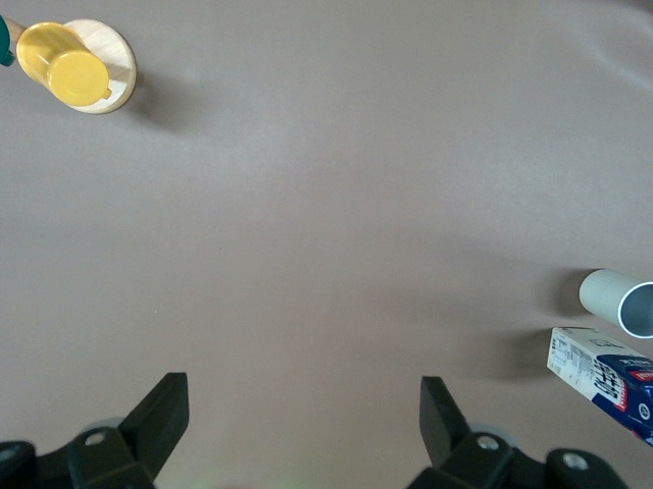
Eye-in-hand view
Where along the depth axis is the cup at (618, 301), counting from the camera? Tell me briefly. Around 21.5 in.
Which is the far one, the spot at pixel (462, 348) or the milk at (602, 379)? Tell me briefly. It's the spot at pixel (462, 348).
How far are the cup at (618, 301) and the milk at (602, 379) from each other? Tell me briefly. Somewhere around 4.4 in.
In this image, which is closer: the spot at pixel (500, 449) or the spot at pixel (609, 128)? Tell me briefly. The spot at pixel (500, 449) is the nearer one.
Estimate, in the real 3D scene, the distance from the spot at pixel (588, 117) to the spot at pixel (462, 348). Tell me briefly. Just about 16.1 in.
Distance of the spot at pixel (279, 71) from the lens? Tell me briefly. 23.1 in.
